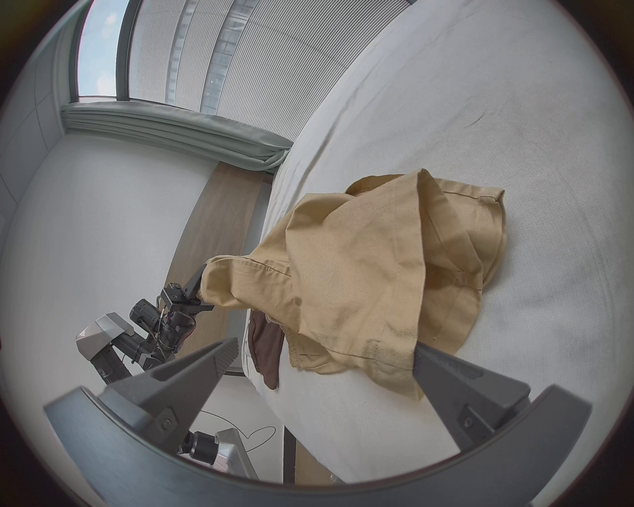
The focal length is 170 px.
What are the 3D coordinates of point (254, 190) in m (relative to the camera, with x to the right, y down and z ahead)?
(-0.477, -0.475, 1.208)

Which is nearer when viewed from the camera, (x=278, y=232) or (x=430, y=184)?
(x=430, y=184)

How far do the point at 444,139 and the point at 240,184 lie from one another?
1.312 metres

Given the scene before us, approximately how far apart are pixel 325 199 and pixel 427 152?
15.0 cm

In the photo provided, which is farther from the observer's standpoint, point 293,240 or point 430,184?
point 293,240

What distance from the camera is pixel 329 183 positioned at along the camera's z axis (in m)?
0.403

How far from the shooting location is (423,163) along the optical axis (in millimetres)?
181

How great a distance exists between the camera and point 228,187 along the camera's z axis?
1.120 meters

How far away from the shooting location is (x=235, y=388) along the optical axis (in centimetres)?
71.0

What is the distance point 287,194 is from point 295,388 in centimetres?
71.2

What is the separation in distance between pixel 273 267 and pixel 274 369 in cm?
32.2

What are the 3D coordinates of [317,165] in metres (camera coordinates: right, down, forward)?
(0.002, -0.283, 0.511)

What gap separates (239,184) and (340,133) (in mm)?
1003

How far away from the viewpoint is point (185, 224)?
92.3 centimetres

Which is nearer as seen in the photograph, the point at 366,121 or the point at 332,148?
the point at 366,121

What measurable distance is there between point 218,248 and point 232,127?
0.849 m

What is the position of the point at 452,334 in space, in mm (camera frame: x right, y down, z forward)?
(120, 71, 117)

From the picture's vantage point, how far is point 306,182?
56.4 centimetres

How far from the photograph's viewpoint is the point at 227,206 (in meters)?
1.071

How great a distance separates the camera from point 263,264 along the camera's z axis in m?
0.254

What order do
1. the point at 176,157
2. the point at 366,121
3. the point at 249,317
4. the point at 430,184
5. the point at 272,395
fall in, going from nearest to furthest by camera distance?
the point at 430,184 → the point at 366,121 → the point at 272,395 → the point at 249,317 → the point at 176,157

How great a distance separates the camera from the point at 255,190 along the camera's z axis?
121.1 centimetres

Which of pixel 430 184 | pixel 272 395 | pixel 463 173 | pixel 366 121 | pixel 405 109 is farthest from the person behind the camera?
pixel 272 395
